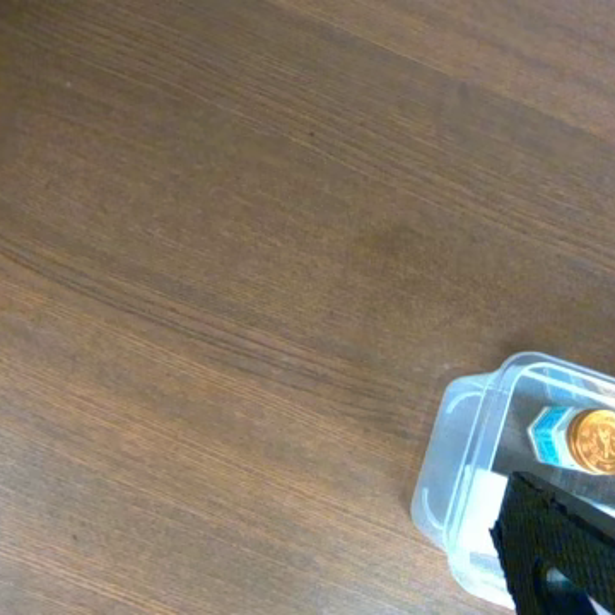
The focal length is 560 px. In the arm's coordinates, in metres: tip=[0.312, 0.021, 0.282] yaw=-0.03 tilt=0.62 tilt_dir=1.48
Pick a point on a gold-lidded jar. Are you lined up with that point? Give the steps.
Gold-lidded jar: at (600, 434)
Going straight down, the gripper lands at: (215, 424)
Gap right in the picture ≈ 0.237 m
Gap up in the picture ≈ -0.002 m
Picture right, in the arm's axes = (cos(yaw), sin(yaw)) = (cos(-0.03), sin(-0.03)) = (1.000, -0.030)
Picture up, in the arm's axes = (-sin(yaw), cos(yaw)) = (0.030, 1.000)
Move = gap right × picture right + gap up × picture up = 0.237 × (1.000, -0.030) + (-0.002) × (0.030, 1.000) = (0.237, -0.009) m
Target = tip + move = (0.312, 0.021) + (0.237, -0.009) = (0.549, 0.012) m
Length of the move = √(0.237² + (-0.009)²) = 0.237 m
Lined up (within 0.02 m)? 0.237 ≥ 0.02, so no
